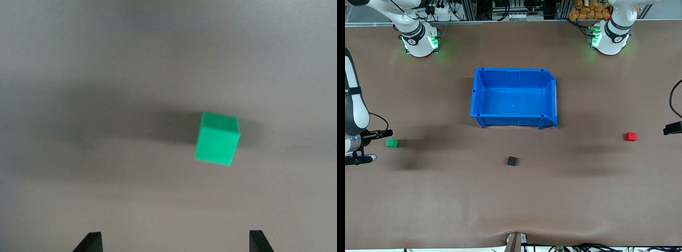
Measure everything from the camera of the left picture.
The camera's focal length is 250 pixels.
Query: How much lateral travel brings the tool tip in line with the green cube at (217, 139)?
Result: Best guess: 3 cm right.
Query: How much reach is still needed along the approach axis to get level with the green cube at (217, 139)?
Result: That'd be 7 cm.
